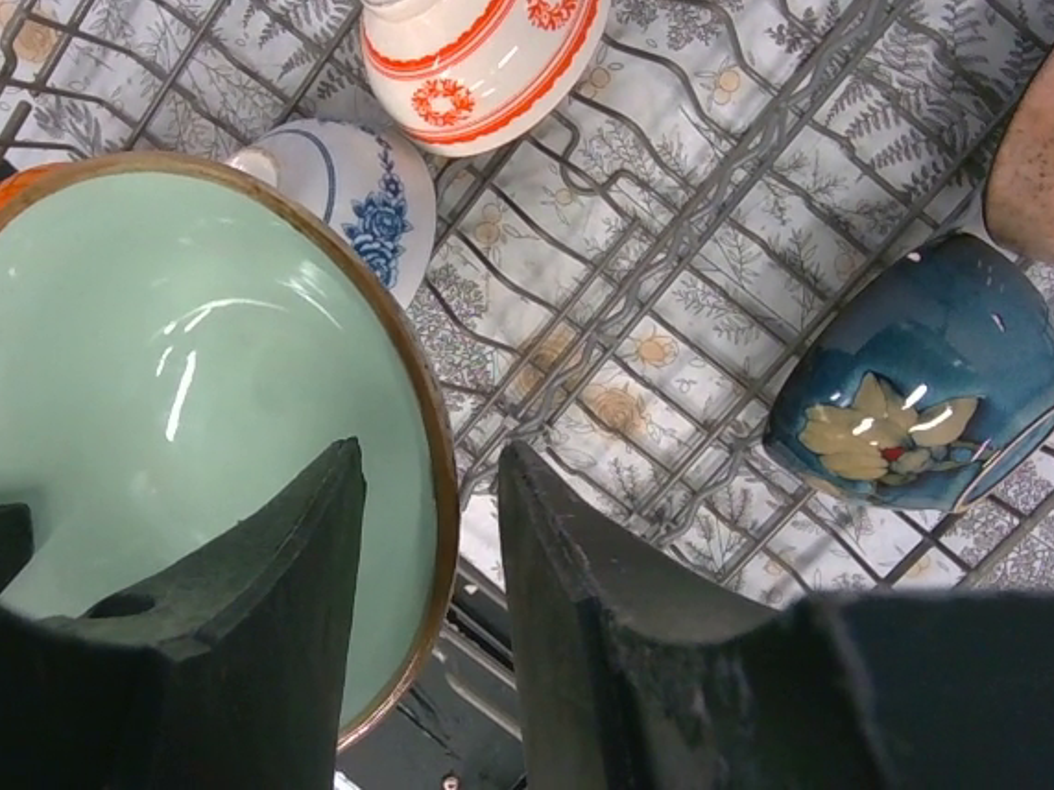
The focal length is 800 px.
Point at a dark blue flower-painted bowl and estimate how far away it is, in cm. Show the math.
Position in the image: (922, 401)
Edges: (827, 491), (1032, 286)
Span in pixels = √((1032 - 827)² + (491 - 286)²) = 290 px
Physical span ≈ 10.7 cm
Depth = focal length × physical span / span in pixels = 800 × 10.7 / 290 = 29.5 cm
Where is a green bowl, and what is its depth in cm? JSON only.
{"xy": [172, 338], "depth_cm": 17.8}
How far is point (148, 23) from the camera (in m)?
0.40
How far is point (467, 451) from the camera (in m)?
0.43
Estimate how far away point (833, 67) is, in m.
0.37
